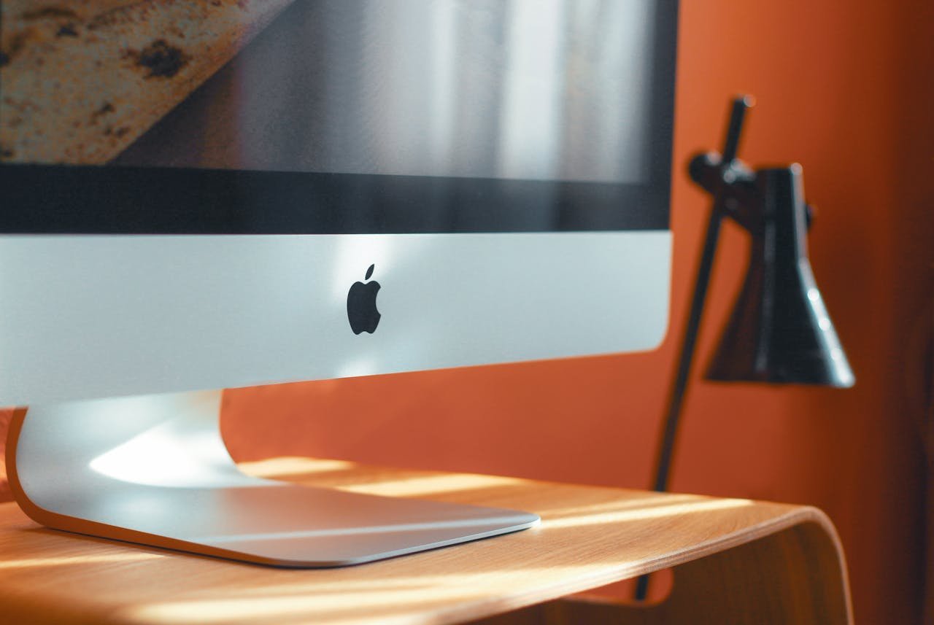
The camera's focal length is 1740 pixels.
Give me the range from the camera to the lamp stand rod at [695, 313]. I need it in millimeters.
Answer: 1415 millimeters
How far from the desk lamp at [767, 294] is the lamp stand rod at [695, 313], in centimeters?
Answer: 10.0 centimeters
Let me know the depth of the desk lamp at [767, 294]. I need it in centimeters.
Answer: 132.6 centimeters
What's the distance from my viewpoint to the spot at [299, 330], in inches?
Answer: 34.1 inches
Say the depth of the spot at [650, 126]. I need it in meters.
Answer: 1.092 meters
